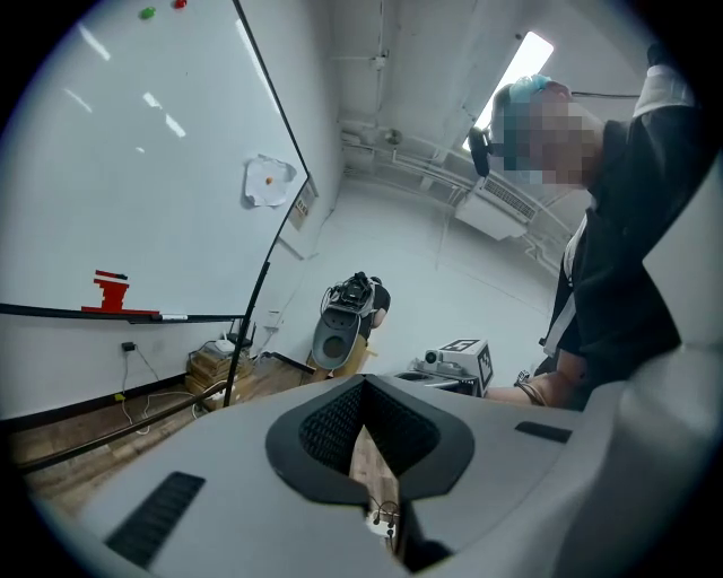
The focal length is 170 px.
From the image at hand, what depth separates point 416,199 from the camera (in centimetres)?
250.2

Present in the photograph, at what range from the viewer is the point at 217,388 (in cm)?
76.5

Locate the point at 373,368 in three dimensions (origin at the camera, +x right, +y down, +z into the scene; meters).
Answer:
(0.143, 1.128, 2.287)

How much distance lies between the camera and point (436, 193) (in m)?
2.425

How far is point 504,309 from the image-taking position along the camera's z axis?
7.770ft

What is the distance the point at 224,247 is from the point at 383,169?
2555 mm

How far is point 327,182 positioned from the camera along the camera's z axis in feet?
6.806

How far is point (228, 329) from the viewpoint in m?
1.451

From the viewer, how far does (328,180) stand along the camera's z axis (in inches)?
81.43

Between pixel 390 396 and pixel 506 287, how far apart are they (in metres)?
3.350

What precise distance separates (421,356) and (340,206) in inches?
101.44

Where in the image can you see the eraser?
(111, 295)

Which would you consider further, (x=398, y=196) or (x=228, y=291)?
(x=398, y=196)

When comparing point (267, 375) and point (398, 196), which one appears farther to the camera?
point (398, 196)

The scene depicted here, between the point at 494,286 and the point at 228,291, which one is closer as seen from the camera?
the point at 228,291

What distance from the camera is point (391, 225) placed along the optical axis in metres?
2.462

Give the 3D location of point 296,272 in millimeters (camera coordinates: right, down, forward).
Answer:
(-971, -242, 2384)

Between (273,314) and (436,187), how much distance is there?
307.6 centimetres
